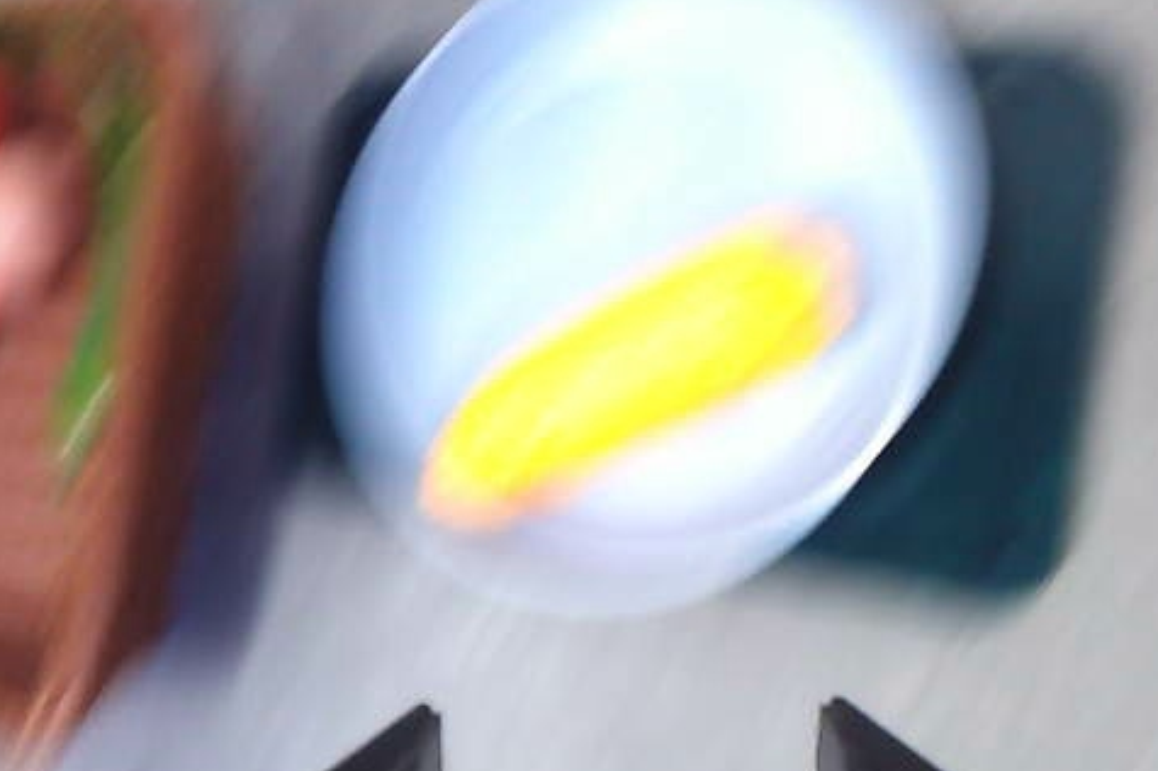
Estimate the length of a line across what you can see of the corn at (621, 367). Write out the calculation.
Physical size ≈ 4.0 cm
Endpoints: (590, 310), (661, 441)
Apparent size = √((661 - 590)² + (441 - 310)²) = 149 px
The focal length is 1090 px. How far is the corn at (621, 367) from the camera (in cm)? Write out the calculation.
Depth = focal length · physical size / apparent size = 1090 · 4.0 / 149 = 29.3 cm
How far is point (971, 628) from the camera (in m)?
0.288
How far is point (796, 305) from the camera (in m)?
0.273
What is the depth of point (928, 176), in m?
0.296
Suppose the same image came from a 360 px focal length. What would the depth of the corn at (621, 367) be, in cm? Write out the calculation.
Depth = focal length · physical size / apparent size = 360 · 4.0 / 149 = 9.7 cm
